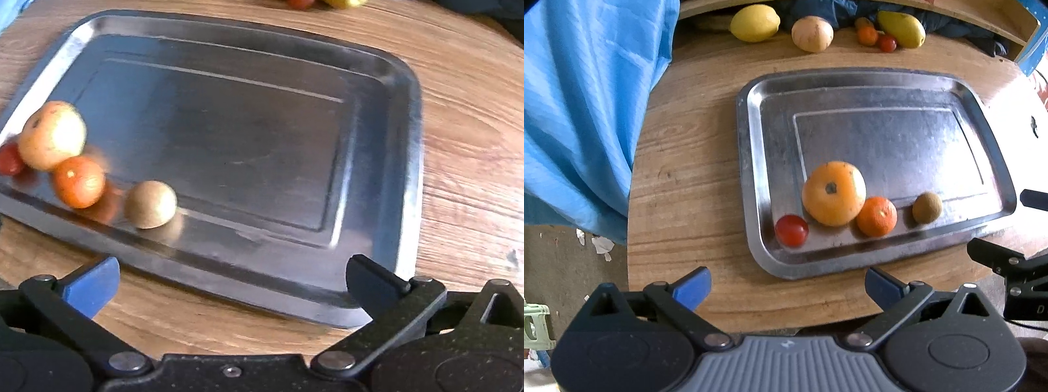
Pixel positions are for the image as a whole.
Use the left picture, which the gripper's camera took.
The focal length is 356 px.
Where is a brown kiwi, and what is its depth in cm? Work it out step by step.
Position in the image: (151, 205)
Edge pixels: (124, 205), (177, 205)
Span in pixels = 177 - 124 = 53 px
Actual span ≈ 3.1 cm
Depth = focal length × actual span / span in pixels = 356 × 3.1 / 53 = 20.8 cm
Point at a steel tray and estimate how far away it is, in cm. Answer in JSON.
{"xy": [386, 150], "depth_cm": 22.1}
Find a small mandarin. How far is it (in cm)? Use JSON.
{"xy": [79, 180], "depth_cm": 19.8}
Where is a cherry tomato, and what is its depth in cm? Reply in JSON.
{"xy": [8, 159], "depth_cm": 21.8}
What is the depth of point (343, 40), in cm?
27.9
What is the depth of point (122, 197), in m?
0.217
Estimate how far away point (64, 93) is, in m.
0.269
